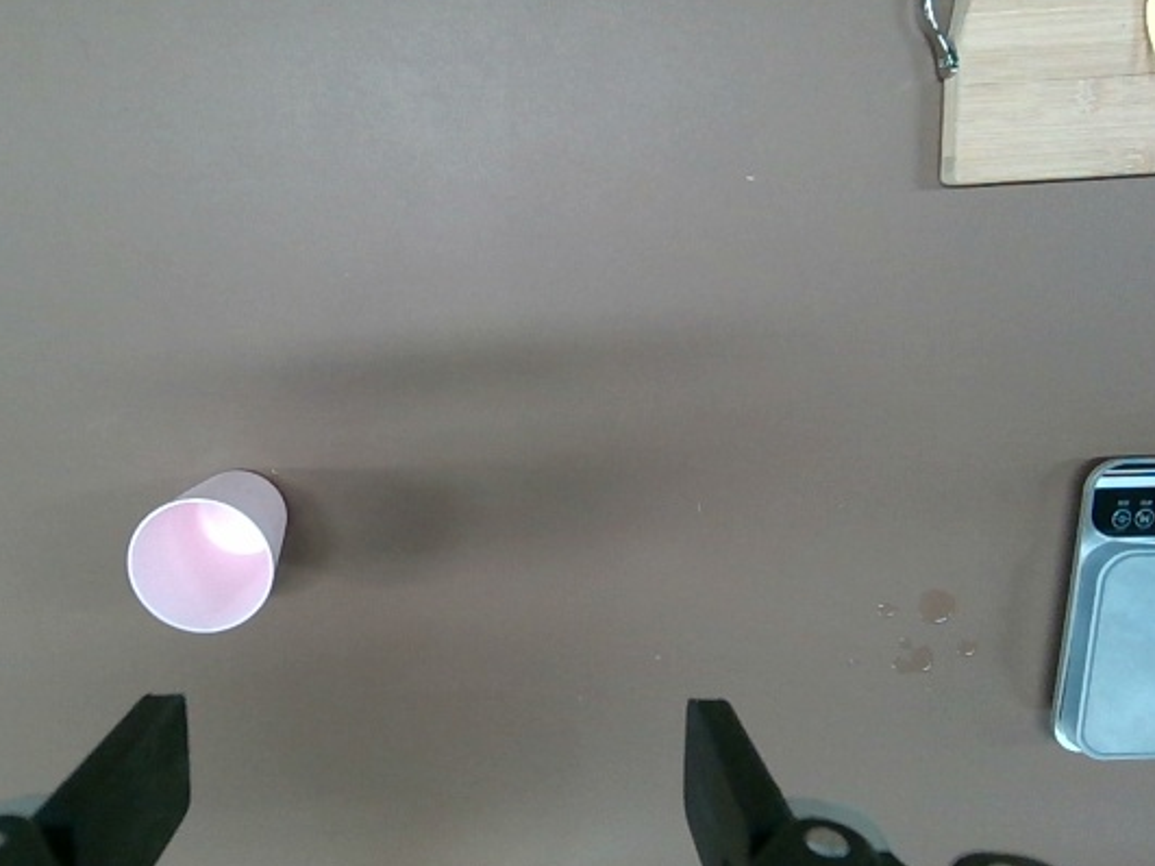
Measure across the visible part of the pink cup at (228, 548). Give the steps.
True span ≈ 9.1 cm
Edges: (140, 600), (286, 515)
Span in the image = √((286 − 140)² + (600 − 515)²) = 169 px
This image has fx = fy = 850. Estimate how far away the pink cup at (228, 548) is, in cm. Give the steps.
Distance = focal length × true span ÷ span in the image = 850 × 9.1 ÷ 169 = 45.8 cm
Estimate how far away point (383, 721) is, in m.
0.557
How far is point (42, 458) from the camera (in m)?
0.510
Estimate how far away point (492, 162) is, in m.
0.479
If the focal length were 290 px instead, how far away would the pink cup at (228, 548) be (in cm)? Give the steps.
Distance = focal length × true span ÷ span in the image = 290 × 9.1 ÷ 169 = 15.6 cm
